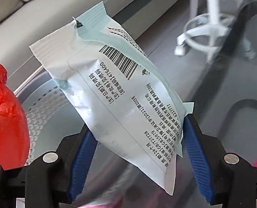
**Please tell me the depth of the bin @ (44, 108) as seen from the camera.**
~15.7 inches

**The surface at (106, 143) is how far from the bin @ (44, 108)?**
~13.3 inches

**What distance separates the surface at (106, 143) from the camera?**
~4.0 inches

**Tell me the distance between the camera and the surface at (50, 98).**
~15.6 inches

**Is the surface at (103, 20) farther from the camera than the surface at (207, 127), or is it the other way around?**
the surface at (207, 127)

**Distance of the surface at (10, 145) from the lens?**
~5.3 inches

